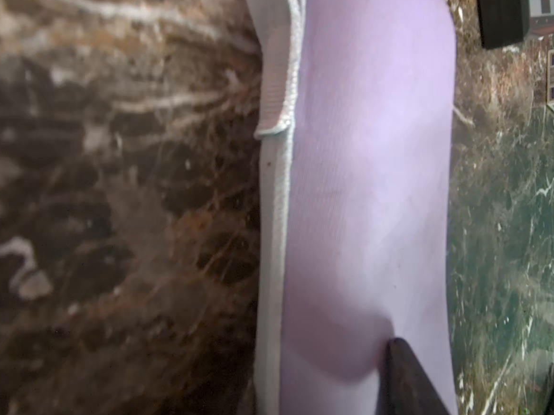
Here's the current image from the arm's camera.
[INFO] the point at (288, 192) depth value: 3.4 inches.
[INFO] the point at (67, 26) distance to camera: 3.0 inches.
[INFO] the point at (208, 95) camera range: 3.7 inches.
